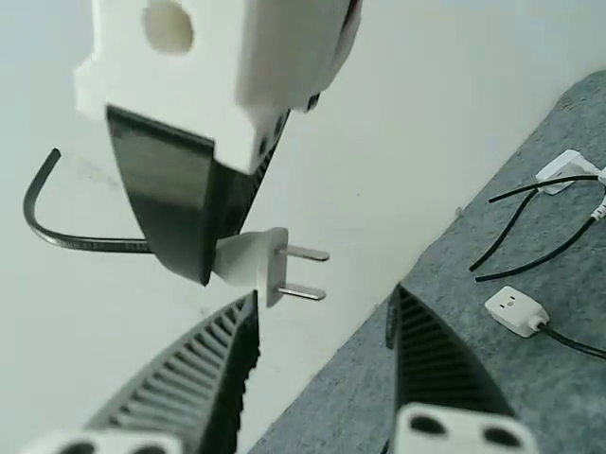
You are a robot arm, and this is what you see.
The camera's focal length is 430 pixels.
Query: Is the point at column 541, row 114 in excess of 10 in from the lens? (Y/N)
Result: Y
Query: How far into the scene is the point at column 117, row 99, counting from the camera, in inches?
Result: 3.4 in
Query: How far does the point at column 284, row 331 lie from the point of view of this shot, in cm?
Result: 53.6 cm
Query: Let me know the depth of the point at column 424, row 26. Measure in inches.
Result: 24.5 in
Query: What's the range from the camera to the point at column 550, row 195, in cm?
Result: 51.0 cm
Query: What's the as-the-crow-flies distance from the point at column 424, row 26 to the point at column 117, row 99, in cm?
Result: 63.8 cm
